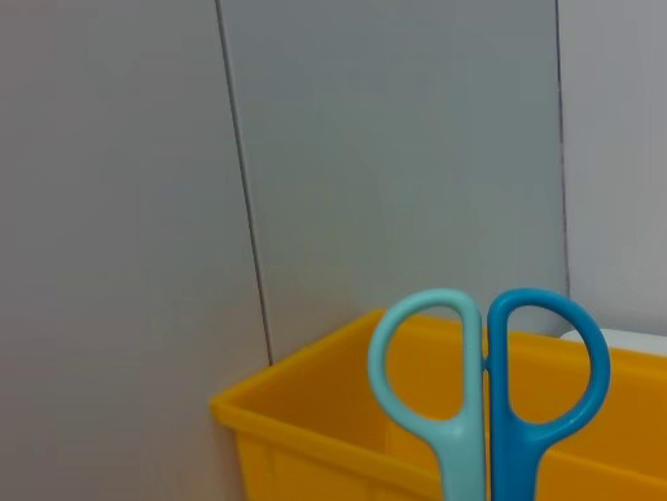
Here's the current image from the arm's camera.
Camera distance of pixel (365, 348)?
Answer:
It's 46.8 cm away.
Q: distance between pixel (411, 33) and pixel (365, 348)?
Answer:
About 20.7 cm apart.
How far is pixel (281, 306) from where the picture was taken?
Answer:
Its depth is about 42.7 cm.
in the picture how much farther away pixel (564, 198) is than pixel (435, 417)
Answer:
By about 27.0 cm.
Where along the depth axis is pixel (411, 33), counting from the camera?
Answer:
Pixel (411, 33) sits about 51.5 cm away.
